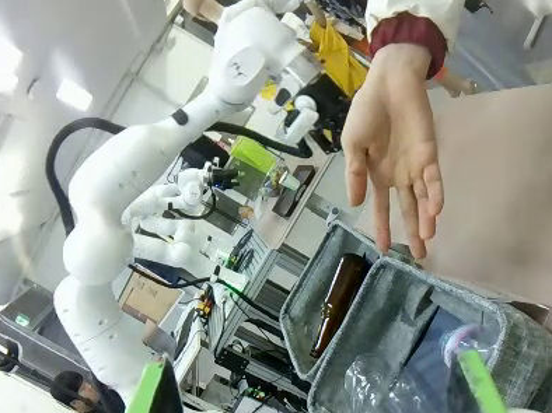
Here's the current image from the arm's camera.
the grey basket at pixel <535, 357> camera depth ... 0.36m
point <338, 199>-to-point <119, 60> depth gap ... 2.37m
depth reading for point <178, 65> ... 5.44m
